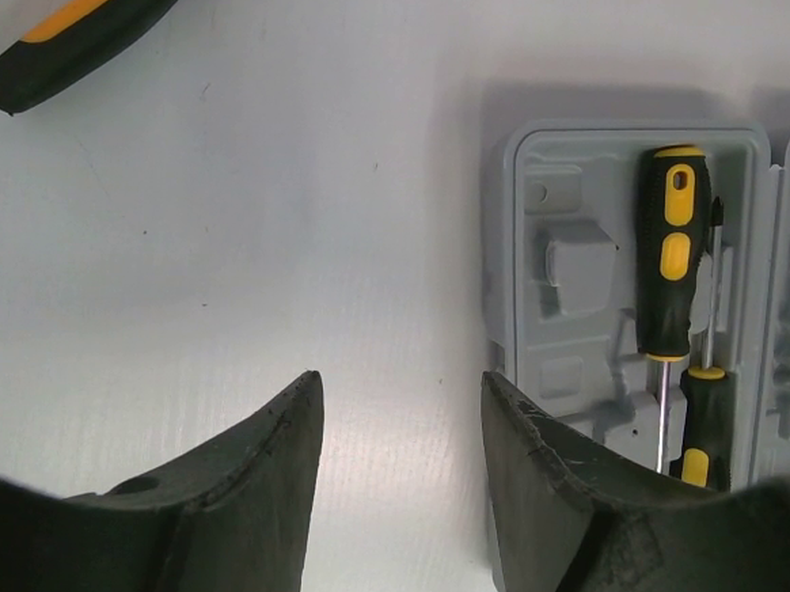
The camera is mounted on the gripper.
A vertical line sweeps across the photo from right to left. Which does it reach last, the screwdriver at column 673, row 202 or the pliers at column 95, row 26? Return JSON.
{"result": "the pliers"}
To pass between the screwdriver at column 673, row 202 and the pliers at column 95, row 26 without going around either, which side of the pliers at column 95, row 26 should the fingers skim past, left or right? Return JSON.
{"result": "right"}
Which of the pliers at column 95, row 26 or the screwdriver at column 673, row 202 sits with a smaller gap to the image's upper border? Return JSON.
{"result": "the pliers"}
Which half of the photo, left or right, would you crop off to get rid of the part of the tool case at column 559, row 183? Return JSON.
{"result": "right"}
